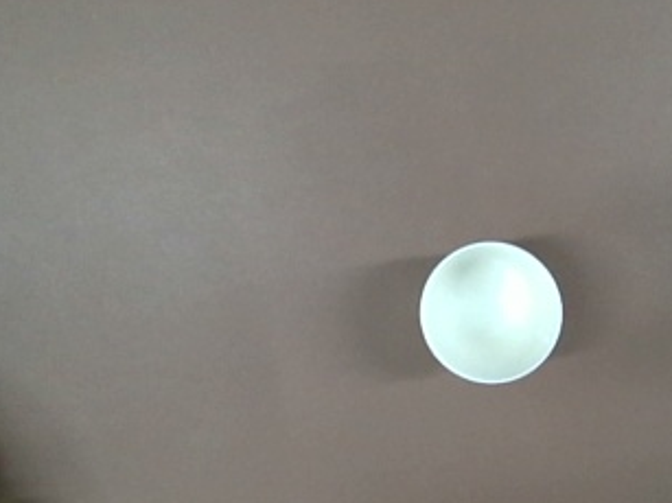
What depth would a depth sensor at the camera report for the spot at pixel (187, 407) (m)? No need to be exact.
0.56 m
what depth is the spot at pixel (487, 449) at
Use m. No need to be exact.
0.54 m
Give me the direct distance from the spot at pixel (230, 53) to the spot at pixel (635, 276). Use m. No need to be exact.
0.29 m
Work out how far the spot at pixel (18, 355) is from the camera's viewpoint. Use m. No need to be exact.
0.57 m
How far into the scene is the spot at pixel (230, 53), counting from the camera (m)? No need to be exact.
0.54 m
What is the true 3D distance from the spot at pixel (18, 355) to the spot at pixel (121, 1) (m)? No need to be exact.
0.24 m
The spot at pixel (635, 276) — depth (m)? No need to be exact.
0.52 m
